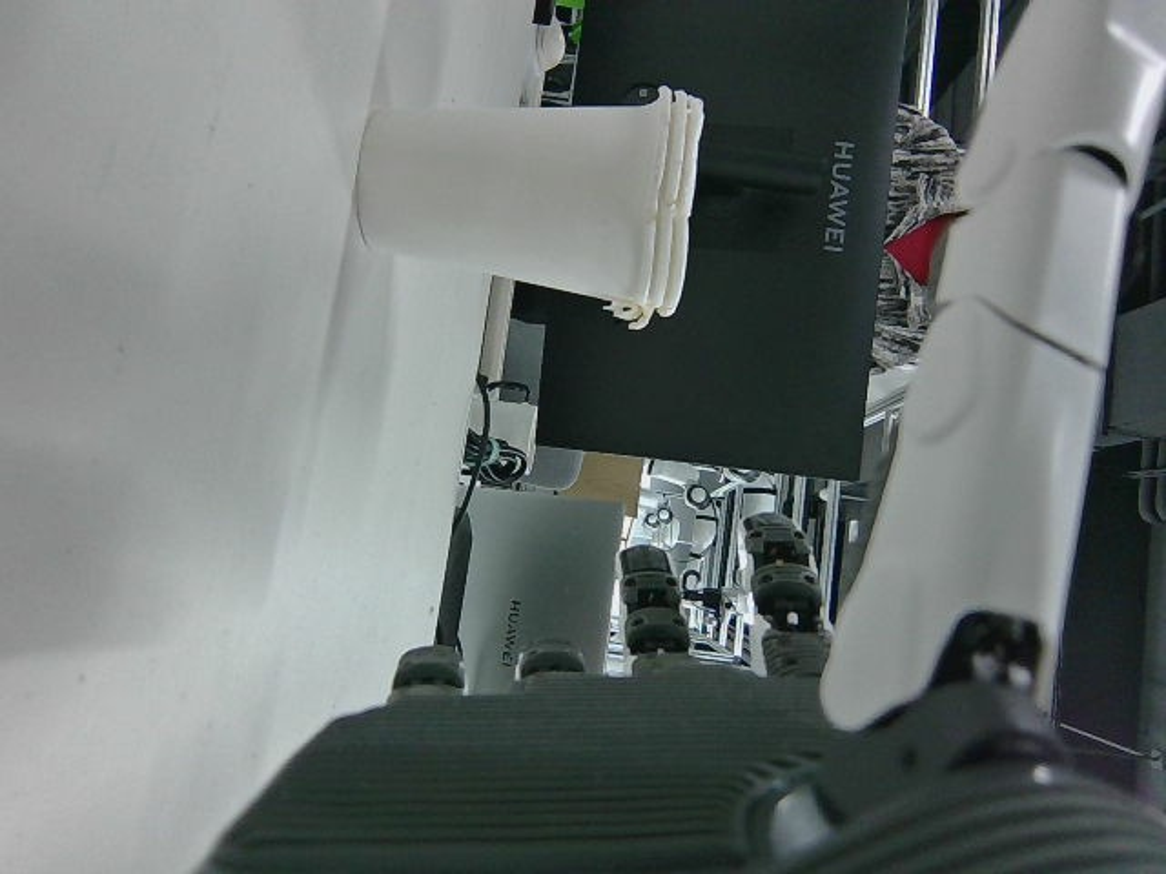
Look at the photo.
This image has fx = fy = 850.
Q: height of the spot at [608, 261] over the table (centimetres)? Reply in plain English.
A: It's 9.2 centimeters up.
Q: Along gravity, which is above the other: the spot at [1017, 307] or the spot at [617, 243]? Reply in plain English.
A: The spot at [1017, 307] is higher.
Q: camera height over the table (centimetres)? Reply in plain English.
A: It's 10.3 centimeters up.
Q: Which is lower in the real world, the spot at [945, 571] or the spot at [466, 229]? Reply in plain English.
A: The spot at [466, 229] is lower.
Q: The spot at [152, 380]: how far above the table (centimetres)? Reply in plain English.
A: Its height is 0.0 centimeters.
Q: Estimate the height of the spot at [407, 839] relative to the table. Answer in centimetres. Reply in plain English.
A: Its height is 8.9 centimeters.
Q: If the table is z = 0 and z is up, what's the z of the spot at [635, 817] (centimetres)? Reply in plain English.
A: It's 11.0 centimeters up.
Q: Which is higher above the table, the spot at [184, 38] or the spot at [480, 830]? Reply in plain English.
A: The spot at [480, 830] is higher.
